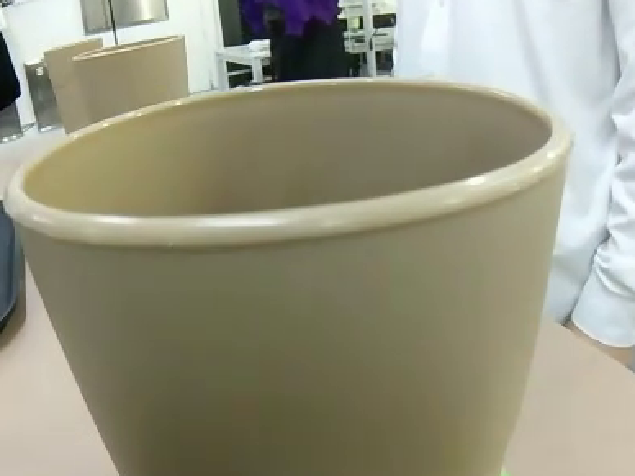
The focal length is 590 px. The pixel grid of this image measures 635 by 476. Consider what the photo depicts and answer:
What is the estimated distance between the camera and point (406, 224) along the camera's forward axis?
5.4 centimetres

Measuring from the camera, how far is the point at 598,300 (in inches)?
20.96

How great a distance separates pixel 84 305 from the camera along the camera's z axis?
61 mm

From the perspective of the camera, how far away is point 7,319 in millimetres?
355

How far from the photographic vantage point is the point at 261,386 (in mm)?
61

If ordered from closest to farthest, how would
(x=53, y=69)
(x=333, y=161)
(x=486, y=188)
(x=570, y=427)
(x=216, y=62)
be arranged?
(x=486, y=188), (x=333, y=161), (x=570, y=427), (x=53, y=69), (x=216, y=62)

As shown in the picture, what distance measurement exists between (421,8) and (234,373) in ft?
2.15

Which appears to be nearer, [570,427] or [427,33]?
[570,427]

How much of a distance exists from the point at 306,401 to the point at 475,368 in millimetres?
21

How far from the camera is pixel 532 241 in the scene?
66 mm

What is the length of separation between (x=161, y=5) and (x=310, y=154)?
13.741 ft

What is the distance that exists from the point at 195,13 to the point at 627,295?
399.6 centimetres

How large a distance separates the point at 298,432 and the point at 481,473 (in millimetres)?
34

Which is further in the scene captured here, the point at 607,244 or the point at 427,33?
the point at 427,33

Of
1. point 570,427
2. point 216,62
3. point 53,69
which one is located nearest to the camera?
point 570,427

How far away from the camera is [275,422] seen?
0.06m

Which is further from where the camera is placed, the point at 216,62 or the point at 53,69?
the point at 216,62

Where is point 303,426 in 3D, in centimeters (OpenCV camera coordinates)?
(-0.2, 2.1, 6.4)

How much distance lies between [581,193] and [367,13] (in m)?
2.59

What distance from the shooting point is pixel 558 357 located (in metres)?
0.28

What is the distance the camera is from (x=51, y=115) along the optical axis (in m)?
3.74

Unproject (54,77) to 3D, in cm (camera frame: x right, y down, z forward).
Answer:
(-35.8, -22.8, 74.7)

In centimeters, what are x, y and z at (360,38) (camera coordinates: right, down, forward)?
(23.5, -110.5, 315.5)
